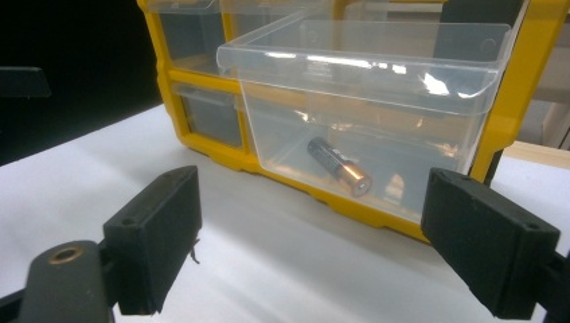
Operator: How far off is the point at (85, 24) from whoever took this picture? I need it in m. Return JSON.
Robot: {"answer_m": 0.614}
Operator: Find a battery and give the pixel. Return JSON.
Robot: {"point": [339, 164]}
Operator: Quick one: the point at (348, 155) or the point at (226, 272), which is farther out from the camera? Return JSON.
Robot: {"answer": "point at (226, 272)"}
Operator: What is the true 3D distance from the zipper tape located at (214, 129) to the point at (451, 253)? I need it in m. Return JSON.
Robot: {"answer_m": null}
